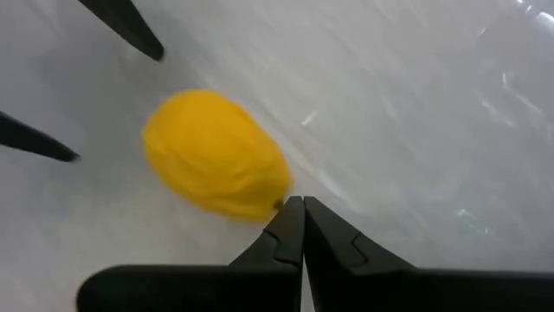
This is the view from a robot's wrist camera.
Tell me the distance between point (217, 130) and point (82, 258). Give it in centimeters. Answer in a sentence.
Going straight from point (217, 130) to point (82, 258) covers 9.8 cm.
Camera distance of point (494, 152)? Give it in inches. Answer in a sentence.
The range from the camera to point (494, 152) is 5.6 in.
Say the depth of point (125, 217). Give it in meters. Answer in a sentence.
From the viewpoint of this photo, point (125, 217) is 0.143 m away.
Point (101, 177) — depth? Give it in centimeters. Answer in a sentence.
Point (101, 177) is at a depth of 14.9 cm.
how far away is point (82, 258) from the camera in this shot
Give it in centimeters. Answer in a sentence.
The depth of point (82, 258) is 13.8 cm.
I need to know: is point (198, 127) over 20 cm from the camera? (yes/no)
no
